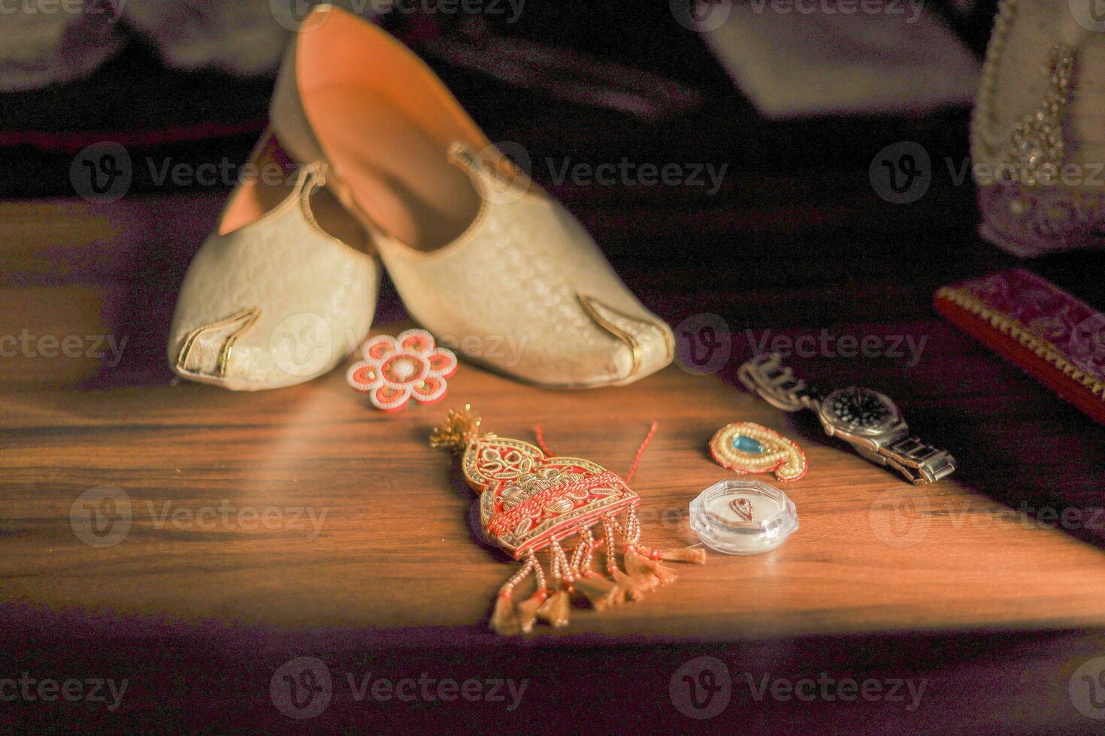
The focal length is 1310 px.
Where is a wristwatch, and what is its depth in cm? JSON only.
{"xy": [850, 420], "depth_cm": 58.0}
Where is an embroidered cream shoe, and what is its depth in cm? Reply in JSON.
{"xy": [275, 284], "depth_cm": 61.2}
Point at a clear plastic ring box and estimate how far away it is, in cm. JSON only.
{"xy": [743, 517], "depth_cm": 53.7}
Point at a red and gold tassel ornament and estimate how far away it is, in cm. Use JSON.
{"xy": [554, 521], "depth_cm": 53.2}
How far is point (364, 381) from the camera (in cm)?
61.4
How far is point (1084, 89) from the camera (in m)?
0.633
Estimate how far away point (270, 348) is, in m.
0.602
